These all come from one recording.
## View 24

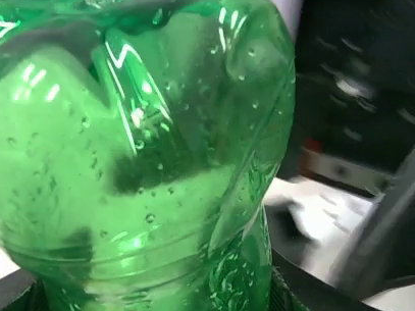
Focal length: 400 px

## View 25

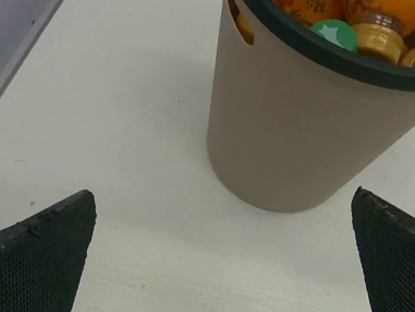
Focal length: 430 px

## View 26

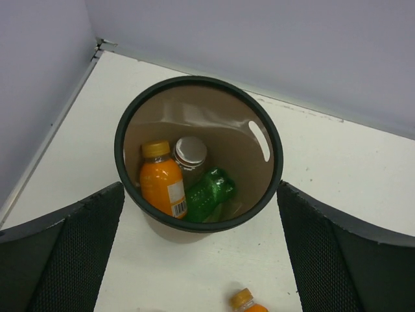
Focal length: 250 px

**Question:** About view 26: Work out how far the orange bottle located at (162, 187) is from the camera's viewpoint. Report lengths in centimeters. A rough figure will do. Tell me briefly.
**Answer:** Estimated at 35 centimetres.

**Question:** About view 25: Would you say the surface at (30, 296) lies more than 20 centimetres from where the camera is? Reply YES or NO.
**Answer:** NO

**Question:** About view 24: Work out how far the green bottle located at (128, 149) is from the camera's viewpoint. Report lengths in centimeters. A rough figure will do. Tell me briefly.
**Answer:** About 7 centimetres from the camera.

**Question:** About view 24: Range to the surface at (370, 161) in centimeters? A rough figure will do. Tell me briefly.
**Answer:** About 18 centimetres from the camera.

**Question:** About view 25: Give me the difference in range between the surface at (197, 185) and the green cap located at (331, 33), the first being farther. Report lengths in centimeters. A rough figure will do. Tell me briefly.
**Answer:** By about 21 centimetres.

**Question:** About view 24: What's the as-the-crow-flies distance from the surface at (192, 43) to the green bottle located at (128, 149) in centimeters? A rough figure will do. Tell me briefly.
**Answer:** Roughly 2 centimetres in a straight line.

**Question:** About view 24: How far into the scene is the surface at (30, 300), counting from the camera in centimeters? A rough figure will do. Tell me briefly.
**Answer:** About 8 centimetres from the camera.

